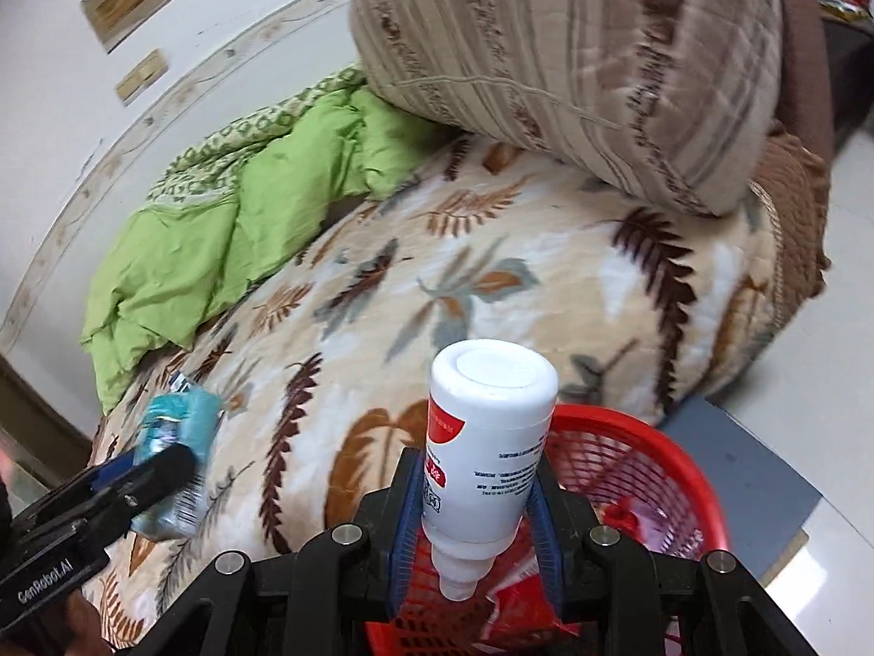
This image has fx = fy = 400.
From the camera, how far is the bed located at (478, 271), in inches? 16 in
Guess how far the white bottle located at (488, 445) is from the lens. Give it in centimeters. 8 cm
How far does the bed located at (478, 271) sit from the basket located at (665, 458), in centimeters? 26 cm
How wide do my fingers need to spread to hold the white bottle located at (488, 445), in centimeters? 3 cm
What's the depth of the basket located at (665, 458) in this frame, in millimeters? 192 mm
